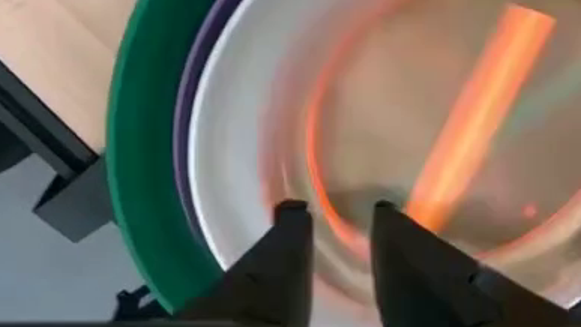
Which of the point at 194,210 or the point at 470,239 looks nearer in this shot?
the point at 194,210

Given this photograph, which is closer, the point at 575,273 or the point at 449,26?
the point at 449,26

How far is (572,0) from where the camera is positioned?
0.17 meters

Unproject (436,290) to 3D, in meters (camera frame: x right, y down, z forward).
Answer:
(0.022, 0.019, 0.073)

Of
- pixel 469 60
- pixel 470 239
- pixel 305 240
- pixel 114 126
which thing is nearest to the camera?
pixel 305 240

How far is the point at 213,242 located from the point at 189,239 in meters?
0.01

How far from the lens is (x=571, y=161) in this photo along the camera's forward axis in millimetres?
194

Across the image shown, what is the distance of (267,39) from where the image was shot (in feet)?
0.52

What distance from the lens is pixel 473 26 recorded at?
178mm

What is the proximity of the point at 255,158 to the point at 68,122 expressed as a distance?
0.09 metres

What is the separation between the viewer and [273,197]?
0.612 feet

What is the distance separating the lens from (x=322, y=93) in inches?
7.22

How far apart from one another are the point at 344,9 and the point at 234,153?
6.3 cm

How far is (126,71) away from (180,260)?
0.07 m

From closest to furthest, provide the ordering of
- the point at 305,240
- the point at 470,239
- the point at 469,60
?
the point at 305,240 → the point at 469,60 → the point at 470,239

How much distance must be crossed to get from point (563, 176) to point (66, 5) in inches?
8.19

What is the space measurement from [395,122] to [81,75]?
12.8cm

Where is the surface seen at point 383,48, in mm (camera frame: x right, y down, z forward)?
(35, -43, 181)

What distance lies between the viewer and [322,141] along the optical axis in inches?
7.53

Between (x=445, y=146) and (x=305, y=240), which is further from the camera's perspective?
(x=445, y=146)

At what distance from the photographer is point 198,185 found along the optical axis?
0.560 ft

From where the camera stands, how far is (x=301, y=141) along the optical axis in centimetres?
18.7

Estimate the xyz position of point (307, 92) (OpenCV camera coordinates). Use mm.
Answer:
(6, -27, 180)
